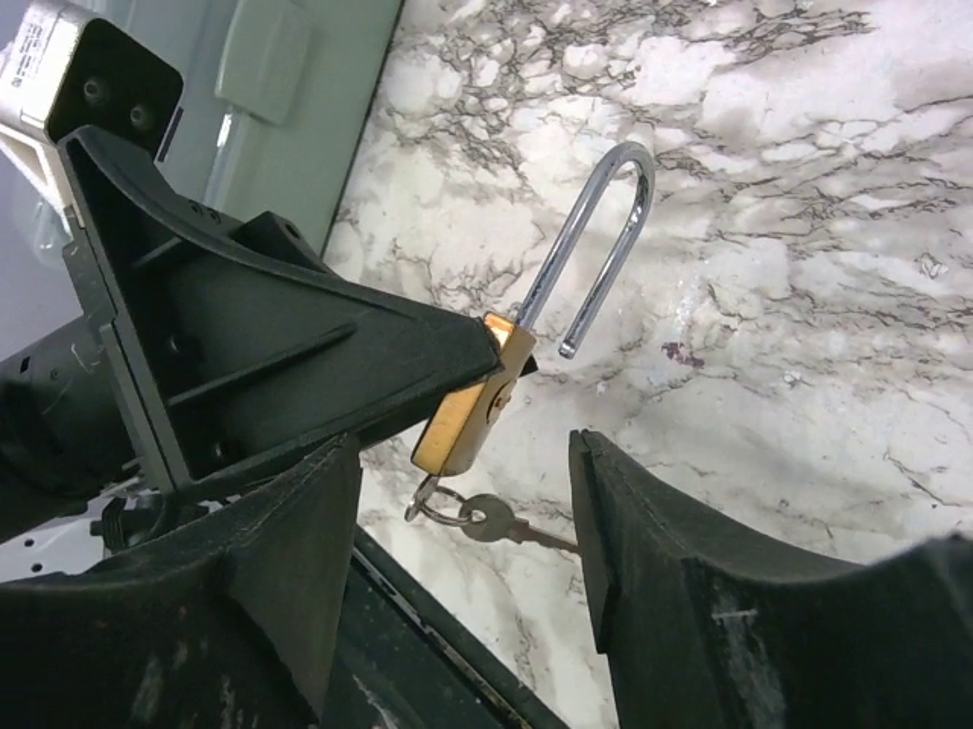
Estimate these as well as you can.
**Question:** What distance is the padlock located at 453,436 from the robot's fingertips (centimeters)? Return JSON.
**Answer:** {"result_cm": 2}

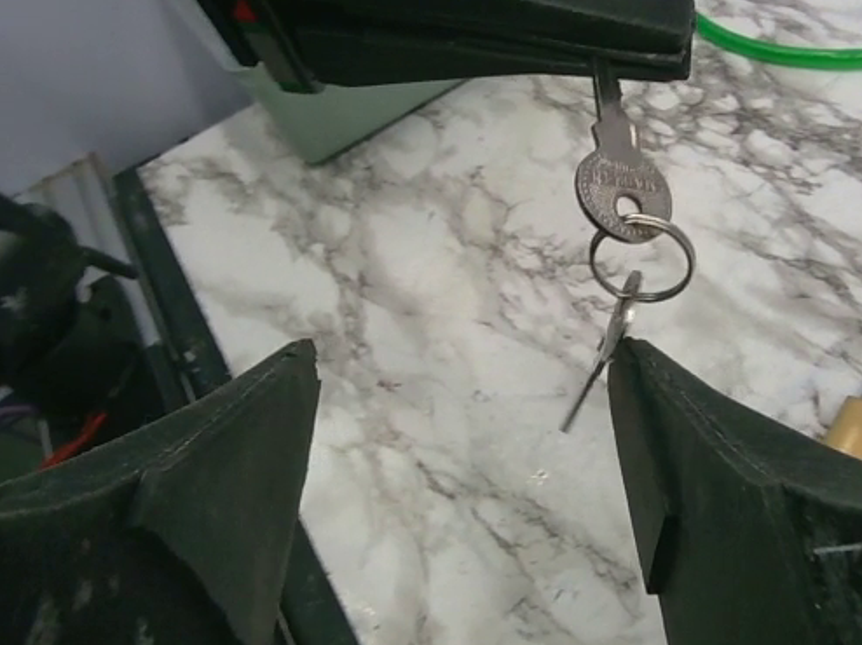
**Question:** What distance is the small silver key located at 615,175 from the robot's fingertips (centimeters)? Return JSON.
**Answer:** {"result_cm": 5}

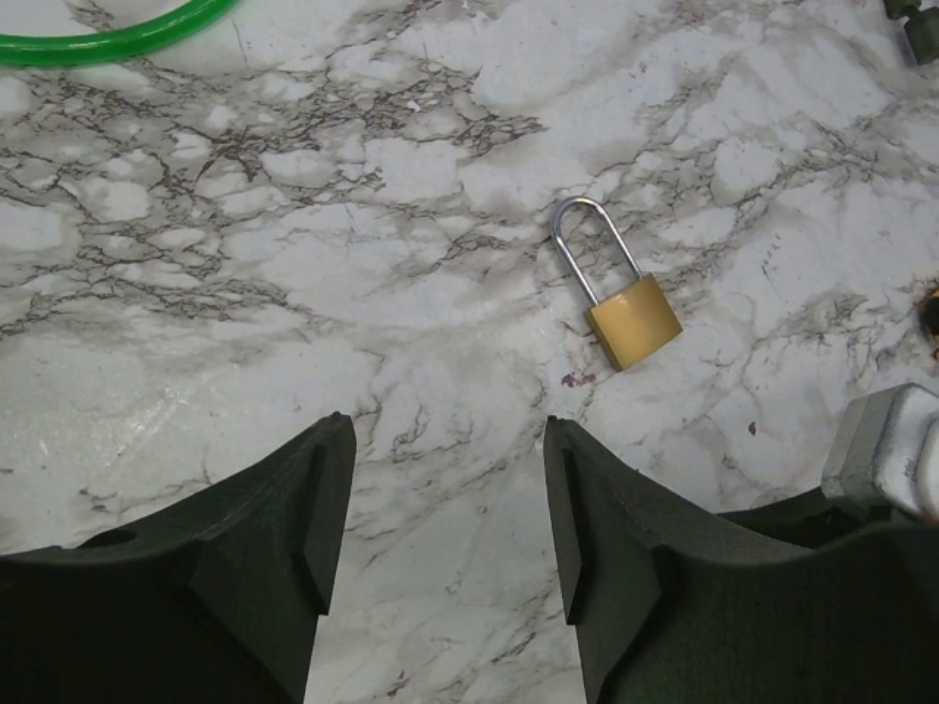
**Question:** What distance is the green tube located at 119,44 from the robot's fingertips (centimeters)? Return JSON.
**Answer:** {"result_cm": 29}

